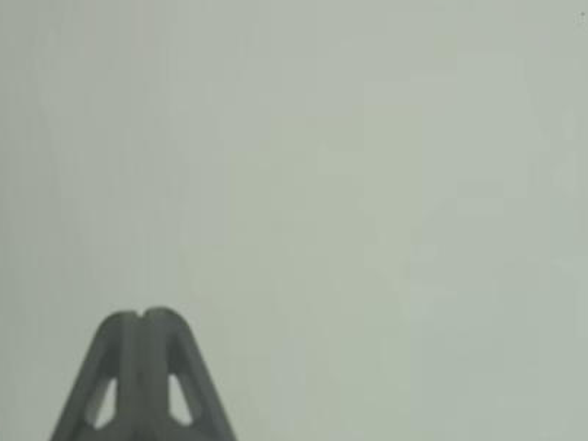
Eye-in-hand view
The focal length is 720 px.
Operator: distance camera pixel (x=45, y=377)
In centimeters, please. A rough figure will do.
Robot: Roughly 74 cm.
Operator: distance camera the pale wall at (x=483, y=214)
In centimeters, please. A rough figure will do.
Robot: Roughly 69 cm.
Operator: distance camera pixel (x=243, y=26)
In centimeters, please. A rough figure will do.
Robot: Roughly 58 cm.
Operator: distance camera pixel (x=25, y=89)
In centimeters, please. A rough figure will do.
Robot: Roughly 58 cm.
Operator: distance camera pixel (x=18, y=360)
In centimeters, please. A rough figure will do.
Robot: Roughly 73 cm.
Operator: distance camera pixel (x=34, y=118)
In centimeters, please. A rough figure will do.
Robot: Roughly 59 cm.
Operator: Can you measure the pale wall at (x=483, y=214) to pixel (x=229, y=274)? In centimeters, please. A rough figure will do.
Robot: Roughly 24 cm.
Operator: In this picture, how far from the camera is pixel (x=505, y=328)? In centimeters, please. A rough figure will do.
Robot: Roughly 76 cm.
